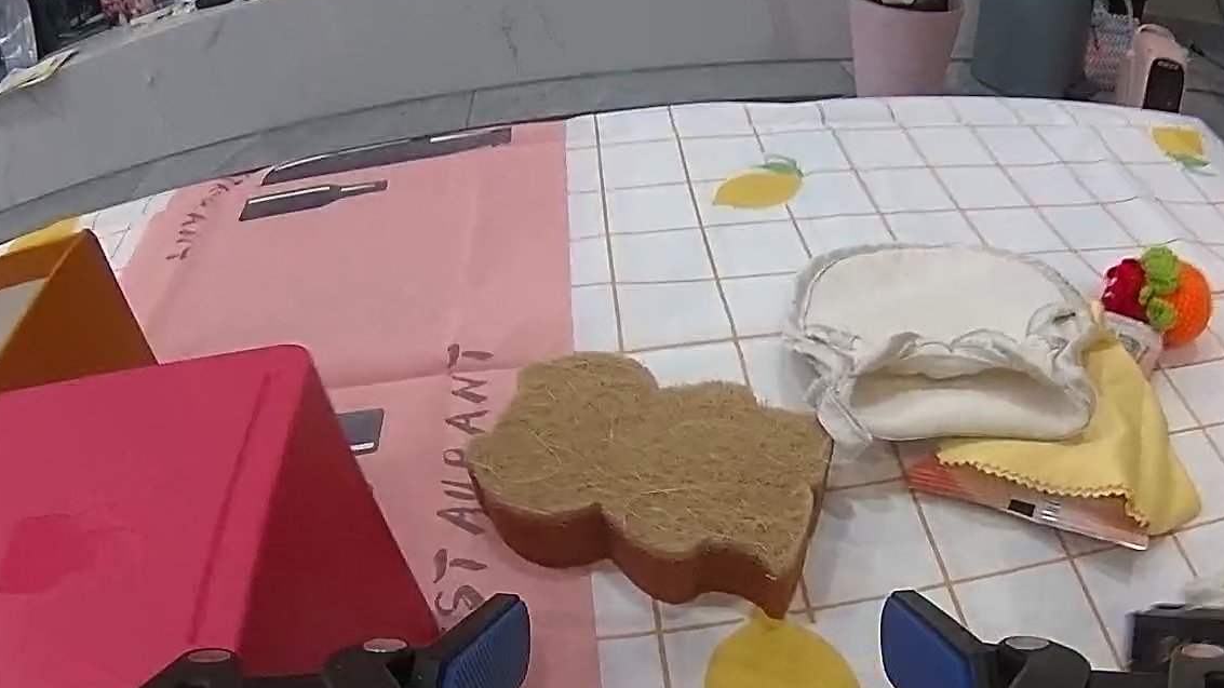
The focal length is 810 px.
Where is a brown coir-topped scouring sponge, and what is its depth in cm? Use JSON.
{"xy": [654, 476], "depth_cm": 25.6}
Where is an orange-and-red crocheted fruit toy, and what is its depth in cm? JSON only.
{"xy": [1161, 293], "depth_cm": 32.4}
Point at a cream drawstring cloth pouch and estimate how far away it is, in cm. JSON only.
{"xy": [929, 352], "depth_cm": 27.9}
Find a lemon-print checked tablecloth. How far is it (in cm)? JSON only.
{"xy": [918, 179], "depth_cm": 44.9}
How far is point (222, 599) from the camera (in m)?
0.124
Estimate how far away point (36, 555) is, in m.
0.127
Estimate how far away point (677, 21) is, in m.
1.503
